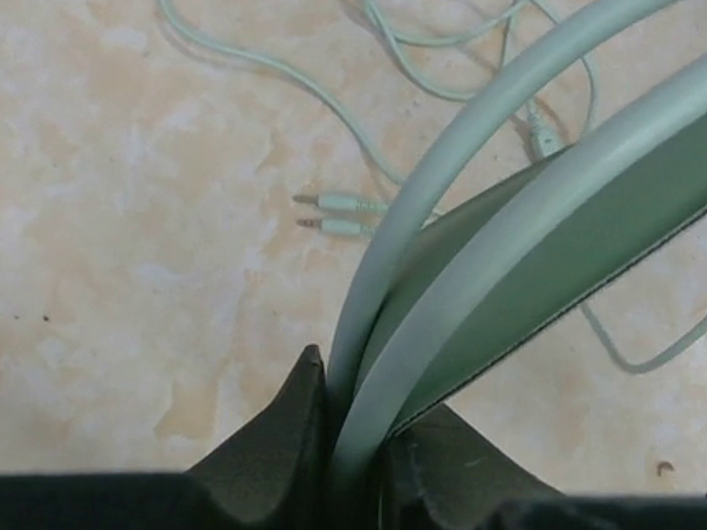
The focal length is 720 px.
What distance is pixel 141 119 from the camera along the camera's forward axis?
15.75 inches

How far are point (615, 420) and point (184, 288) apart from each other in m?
0.248

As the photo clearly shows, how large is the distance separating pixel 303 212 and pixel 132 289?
102 millimetres

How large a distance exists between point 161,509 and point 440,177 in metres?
0.077

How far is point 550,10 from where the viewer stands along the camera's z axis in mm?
418

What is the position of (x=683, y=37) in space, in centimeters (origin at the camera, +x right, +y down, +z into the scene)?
(19.7, -13.6, 42.3)

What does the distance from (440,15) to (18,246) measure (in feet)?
0.888

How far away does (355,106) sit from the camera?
407 mm

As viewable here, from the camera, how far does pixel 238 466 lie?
0.081 metres

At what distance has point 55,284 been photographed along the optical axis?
1.267ft

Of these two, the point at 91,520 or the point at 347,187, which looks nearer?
the point at 91,520

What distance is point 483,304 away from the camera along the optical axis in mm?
97

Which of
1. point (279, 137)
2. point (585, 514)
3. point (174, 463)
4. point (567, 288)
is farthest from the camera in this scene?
point (279, 137)

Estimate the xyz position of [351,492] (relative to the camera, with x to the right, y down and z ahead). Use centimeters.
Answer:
(0.0, 3.0, 9.5)

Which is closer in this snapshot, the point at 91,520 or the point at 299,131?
the point at 91,520

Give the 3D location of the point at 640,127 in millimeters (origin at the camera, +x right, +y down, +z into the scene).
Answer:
(34, -16, 84)

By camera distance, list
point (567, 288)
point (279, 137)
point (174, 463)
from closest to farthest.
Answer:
point (567, 288)
point (174, 463)
point (279, 137)

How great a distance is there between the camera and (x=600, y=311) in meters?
0.400

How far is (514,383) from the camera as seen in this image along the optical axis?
392mm

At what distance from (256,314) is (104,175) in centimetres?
11.4

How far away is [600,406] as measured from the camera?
392 millimetres

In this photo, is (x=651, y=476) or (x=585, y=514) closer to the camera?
(x=585, y=514)

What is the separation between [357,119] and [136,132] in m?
0.124
